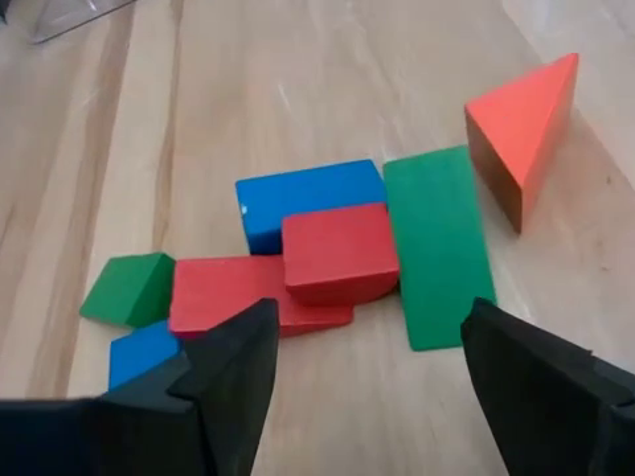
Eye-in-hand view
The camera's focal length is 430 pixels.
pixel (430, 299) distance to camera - 141 millimetres
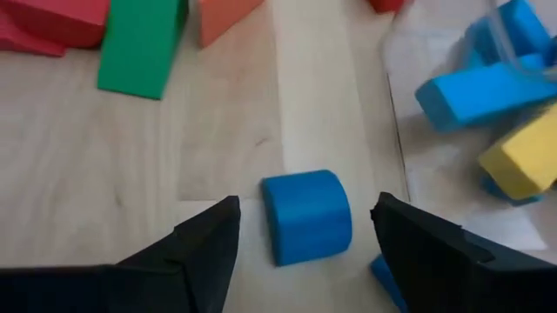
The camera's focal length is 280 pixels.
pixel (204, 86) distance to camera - 145 millimetres
